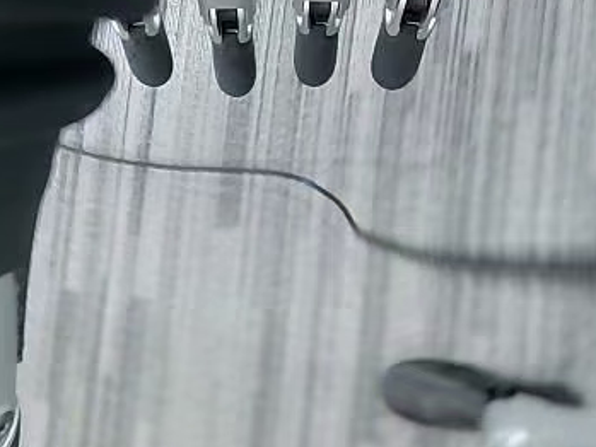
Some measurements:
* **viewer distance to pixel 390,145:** 617 mm
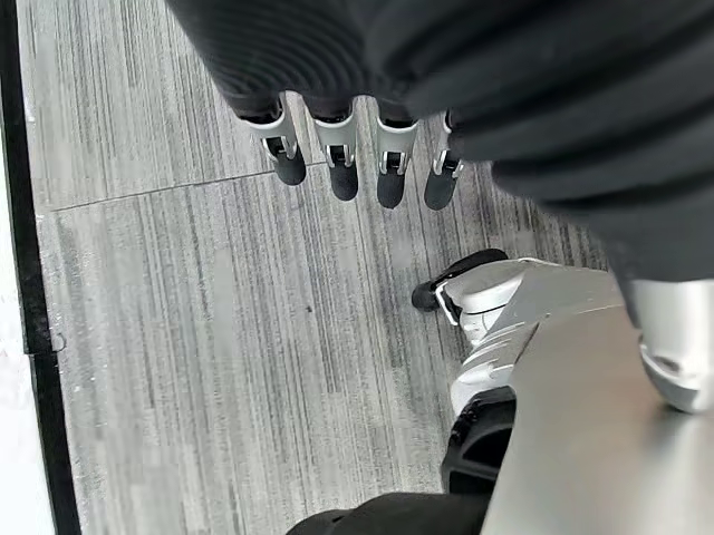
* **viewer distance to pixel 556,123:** 61 mm
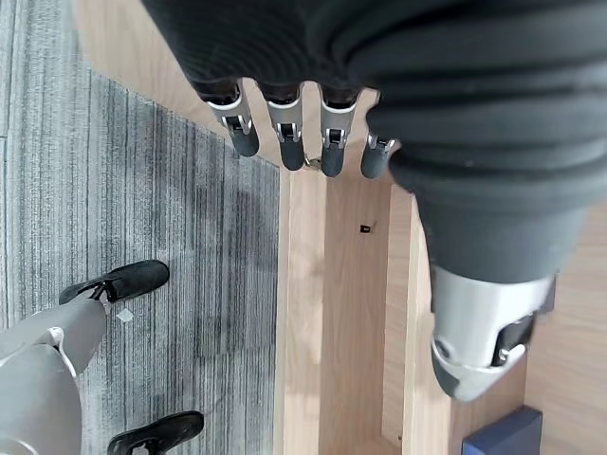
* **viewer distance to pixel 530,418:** 561 mm
